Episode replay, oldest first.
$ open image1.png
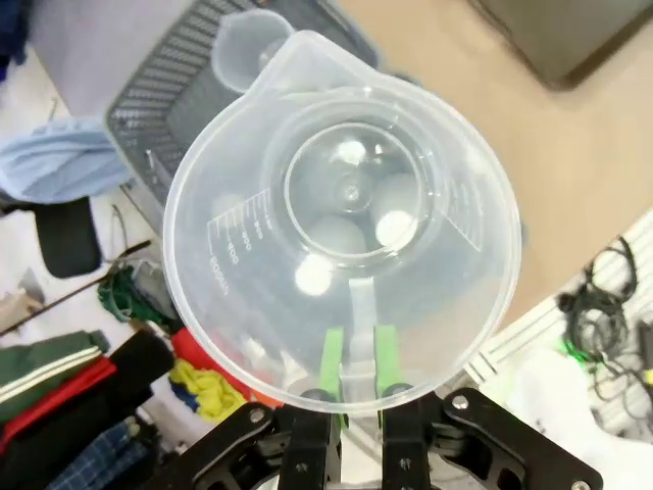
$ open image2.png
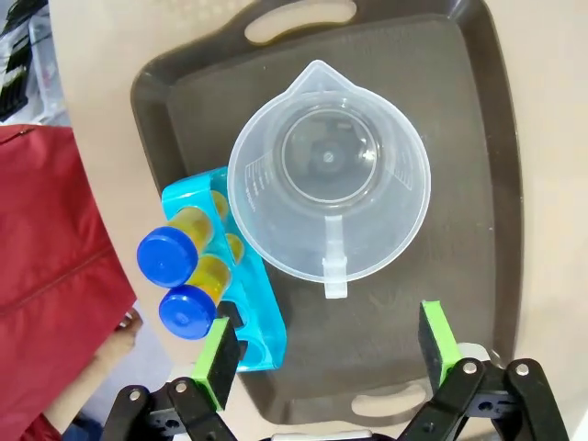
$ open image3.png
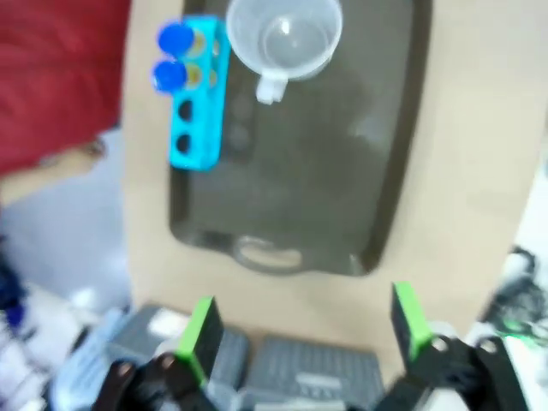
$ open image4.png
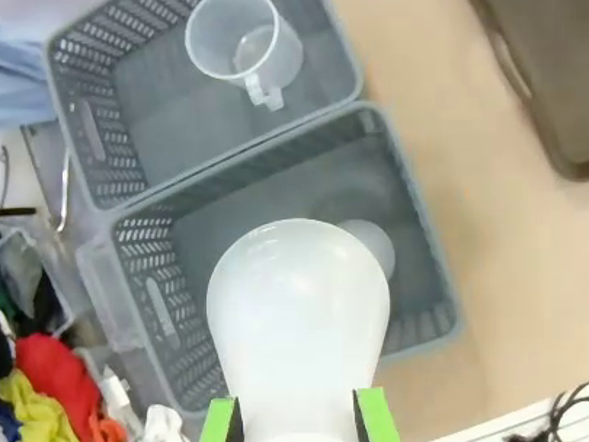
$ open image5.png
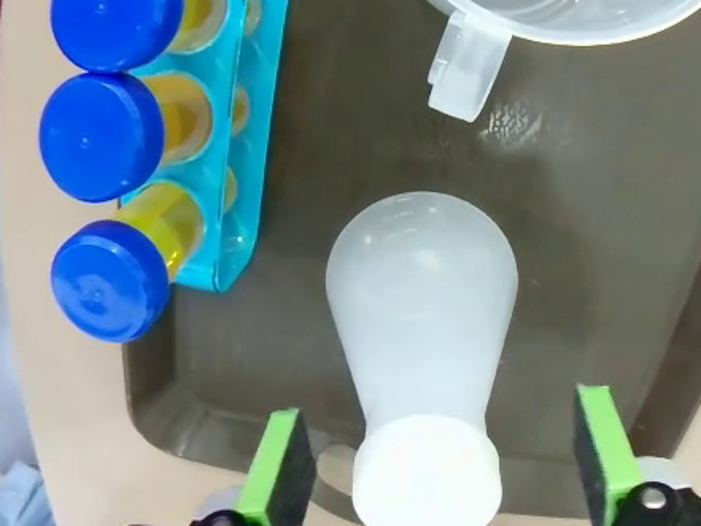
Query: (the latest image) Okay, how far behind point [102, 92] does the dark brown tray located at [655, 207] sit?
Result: Around 0.4 feet deeper.
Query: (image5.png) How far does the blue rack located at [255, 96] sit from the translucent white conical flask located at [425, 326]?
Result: ~0.4 feet
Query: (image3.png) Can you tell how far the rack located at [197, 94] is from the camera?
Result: It's 1.0 feet away.
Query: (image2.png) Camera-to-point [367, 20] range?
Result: 0.7 feet.
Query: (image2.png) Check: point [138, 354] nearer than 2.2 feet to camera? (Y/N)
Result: N
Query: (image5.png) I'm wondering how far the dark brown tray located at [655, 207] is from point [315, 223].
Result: Close to 0.5 feet.
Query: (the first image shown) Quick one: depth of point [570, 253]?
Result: I'd say 1.5 feet.
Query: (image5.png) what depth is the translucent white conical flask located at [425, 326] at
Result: 0.6 feet from the camera.
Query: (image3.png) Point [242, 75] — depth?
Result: Roughly 1.1 feet from the viewpoint.
